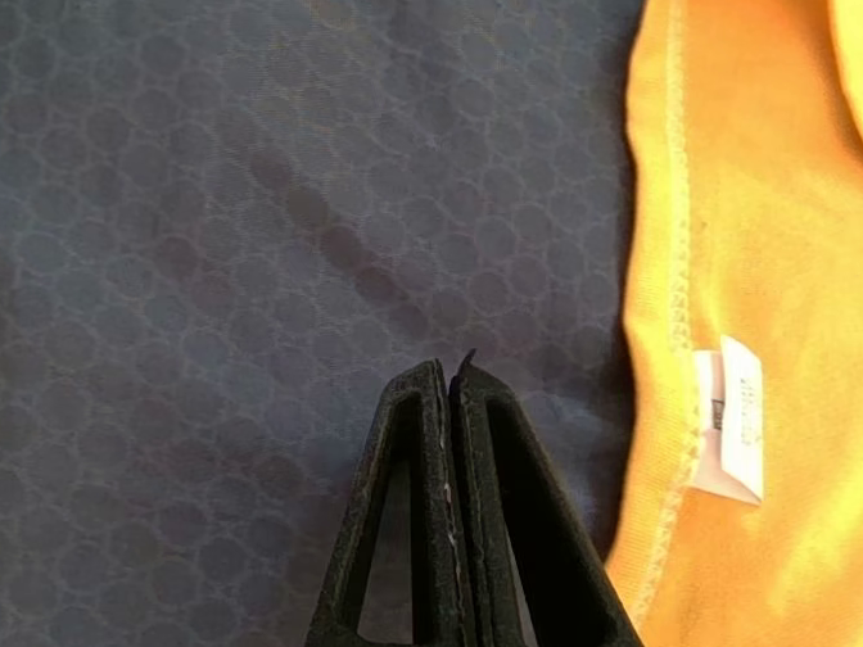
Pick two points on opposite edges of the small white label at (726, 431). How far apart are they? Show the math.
Real size ≈ 2.8 cm
Edges: (726, 336), (726, 496)
Apparent size = 496 − 336 = 160 px
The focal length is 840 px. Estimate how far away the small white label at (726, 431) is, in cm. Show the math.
Depth = focal length × real size ÷ apparent size = 840 × 2.8 ÷ 160 = 14.7 cm
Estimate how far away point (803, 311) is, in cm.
14.6
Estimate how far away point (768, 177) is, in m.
0.151
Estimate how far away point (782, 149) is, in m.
0.151
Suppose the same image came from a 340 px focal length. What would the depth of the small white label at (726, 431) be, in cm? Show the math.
Depth = focal length × real size ÷ apparent size = 340 × 2.8 ÷ 160 = 5.9 cm
